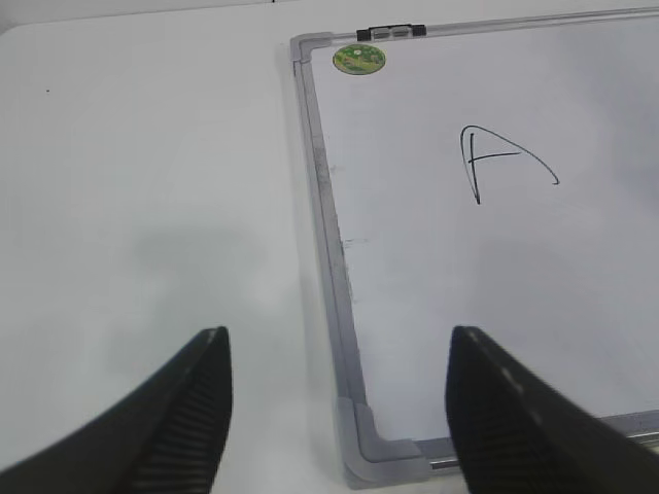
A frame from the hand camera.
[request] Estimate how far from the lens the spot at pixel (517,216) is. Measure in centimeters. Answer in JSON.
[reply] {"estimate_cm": 38.3}
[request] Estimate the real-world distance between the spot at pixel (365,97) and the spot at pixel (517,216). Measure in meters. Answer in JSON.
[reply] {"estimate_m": 0.182}
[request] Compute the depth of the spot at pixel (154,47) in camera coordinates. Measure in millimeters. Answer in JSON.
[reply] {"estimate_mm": 534}
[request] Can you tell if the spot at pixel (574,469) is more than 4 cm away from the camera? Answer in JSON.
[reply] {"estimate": true}
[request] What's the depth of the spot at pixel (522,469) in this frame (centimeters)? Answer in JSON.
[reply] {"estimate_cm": 7.8}
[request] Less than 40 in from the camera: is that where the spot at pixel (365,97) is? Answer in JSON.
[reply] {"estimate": true}
